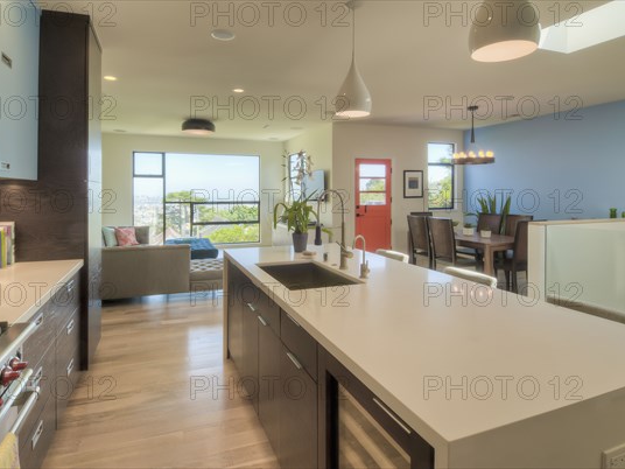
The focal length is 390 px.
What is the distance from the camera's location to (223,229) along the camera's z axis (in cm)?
894

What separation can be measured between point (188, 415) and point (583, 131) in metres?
6.58

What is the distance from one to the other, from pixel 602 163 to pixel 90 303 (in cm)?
661

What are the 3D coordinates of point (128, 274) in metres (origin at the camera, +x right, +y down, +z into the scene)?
(-2.11, 0.46, 4.48)

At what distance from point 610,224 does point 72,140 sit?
170 inches

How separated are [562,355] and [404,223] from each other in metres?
6.53

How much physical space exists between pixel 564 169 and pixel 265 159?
234 inches

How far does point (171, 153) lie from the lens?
332 inches

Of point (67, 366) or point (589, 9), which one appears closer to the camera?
point (67, 366)

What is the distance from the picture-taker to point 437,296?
173cm

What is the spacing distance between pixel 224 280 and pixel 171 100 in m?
3.18

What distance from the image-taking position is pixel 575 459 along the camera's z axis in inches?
34.4

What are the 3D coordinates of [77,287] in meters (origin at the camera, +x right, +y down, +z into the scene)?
(-1.60, 0.36, 2.64)

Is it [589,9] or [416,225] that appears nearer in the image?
[589,9]

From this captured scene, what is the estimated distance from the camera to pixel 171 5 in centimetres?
261

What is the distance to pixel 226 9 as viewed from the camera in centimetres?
272

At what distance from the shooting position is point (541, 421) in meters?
0.81

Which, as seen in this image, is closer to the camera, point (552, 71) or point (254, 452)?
point (254, 452)

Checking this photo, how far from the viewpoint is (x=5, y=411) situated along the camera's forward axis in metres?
1.11

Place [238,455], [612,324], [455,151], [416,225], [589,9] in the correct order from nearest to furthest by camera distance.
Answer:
[612,324]
[238,455]
[589,9]
[416,225]
[455,151]

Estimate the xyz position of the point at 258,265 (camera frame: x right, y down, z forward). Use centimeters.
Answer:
(-35, 20, 252)

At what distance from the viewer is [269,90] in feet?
15.6

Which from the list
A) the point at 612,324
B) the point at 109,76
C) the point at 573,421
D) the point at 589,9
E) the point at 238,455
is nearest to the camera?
the point at 573,421
